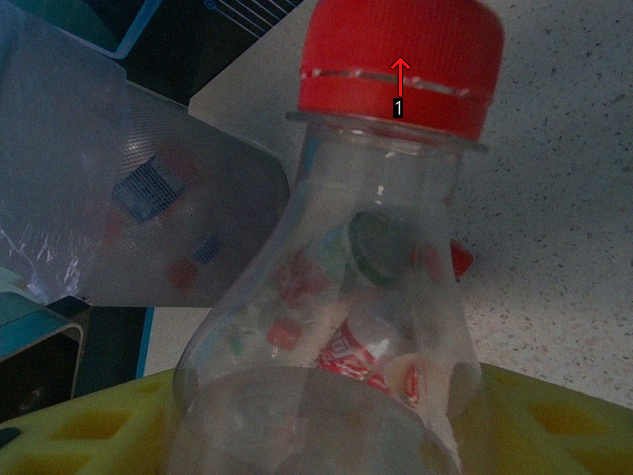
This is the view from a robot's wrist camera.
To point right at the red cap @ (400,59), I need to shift 11 millimetres to the right and 71 millimetres up.
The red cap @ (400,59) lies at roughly 58 millimetres from the camera.
